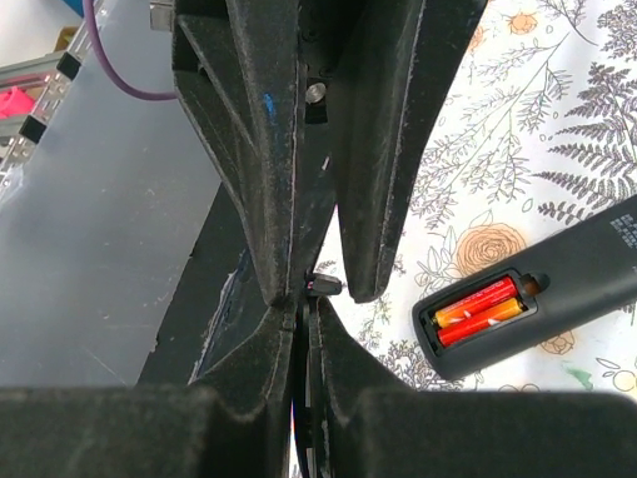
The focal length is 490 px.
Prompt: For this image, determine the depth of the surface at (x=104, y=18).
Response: 72.7 centimetres.

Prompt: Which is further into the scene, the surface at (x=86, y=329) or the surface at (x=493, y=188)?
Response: The surface at (x=86, y=329).

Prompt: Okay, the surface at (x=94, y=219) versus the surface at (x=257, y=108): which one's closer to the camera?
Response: The surface at (x=257, y=108).

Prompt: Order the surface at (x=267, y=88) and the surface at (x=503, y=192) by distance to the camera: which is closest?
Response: The surface at (x=267, y=88).

